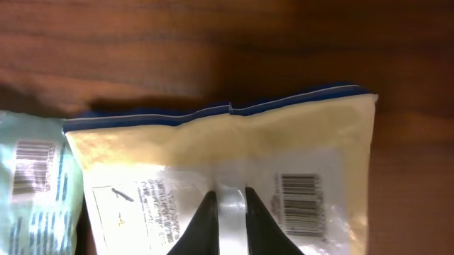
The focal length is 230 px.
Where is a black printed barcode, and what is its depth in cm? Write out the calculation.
Pixel: (35, 151)
Opposite edges: (31, 193), (36, 141)
Apparent span = √((36 − 31)² + (193 − 141)²) = 52 px
Real span ≈ 2.4 cm
Depth = focal length × real span ÷ apparent span = 230 × 2.4 ÷ 52 = 10.6 cm
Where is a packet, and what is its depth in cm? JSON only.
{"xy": [41, 197], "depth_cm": 10.4}
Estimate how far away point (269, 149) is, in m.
0.101
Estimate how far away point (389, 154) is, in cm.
11.8
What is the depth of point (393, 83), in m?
0.112
